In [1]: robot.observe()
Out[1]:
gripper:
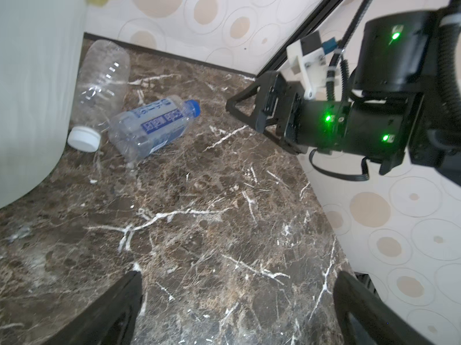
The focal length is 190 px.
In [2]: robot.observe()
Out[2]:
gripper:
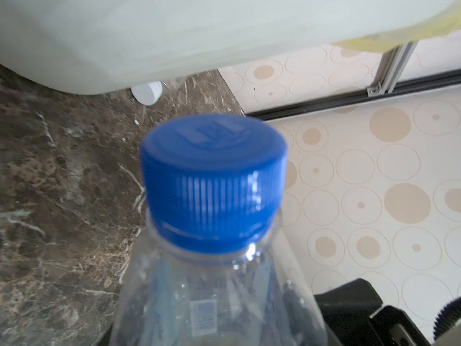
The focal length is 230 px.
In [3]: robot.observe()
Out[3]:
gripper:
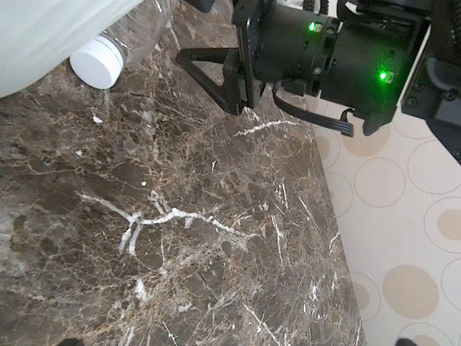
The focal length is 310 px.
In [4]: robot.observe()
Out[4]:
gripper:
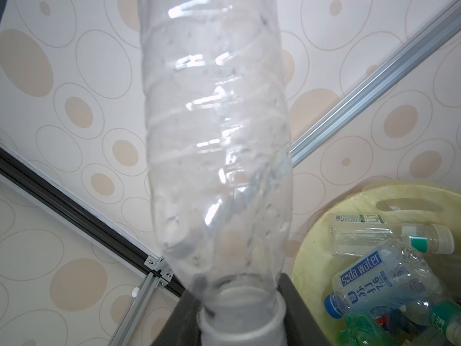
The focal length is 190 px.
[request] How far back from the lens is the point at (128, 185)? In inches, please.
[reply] 18.6 inches
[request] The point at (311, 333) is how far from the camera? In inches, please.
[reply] 2.3 inches
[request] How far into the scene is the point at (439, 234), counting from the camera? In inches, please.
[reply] 10.5 inches
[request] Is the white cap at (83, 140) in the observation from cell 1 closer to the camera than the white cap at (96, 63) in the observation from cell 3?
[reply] No
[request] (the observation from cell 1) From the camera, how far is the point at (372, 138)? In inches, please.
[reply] 7.7 inches
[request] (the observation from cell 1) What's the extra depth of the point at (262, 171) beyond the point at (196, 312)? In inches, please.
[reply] 8.3 inches
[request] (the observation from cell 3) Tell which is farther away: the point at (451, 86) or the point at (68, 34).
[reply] The point at (451, 86)
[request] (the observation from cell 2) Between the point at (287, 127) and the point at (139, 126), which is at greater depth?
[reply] The point at (287, 127)
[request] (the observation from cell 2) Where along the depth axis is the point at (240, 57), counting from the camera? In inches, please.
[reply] 5.7 inches
